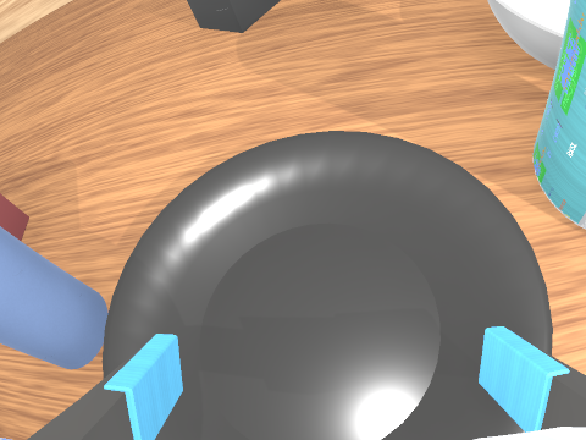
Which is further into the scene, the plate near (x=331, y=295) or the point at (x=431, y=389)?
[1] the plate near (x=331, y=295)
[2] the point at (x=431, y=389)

[1]

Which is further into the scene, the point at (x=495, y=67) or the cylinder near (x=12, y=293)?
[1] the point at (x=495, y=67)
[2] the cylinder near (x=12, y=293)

[1]

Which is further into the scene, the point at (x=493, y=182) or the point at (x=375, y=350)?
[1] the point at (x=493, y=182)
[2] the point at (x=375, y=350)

[1]

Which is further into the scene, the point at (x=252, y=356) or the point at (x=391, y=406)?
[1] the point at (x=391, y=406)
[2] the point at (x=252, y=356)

[2]

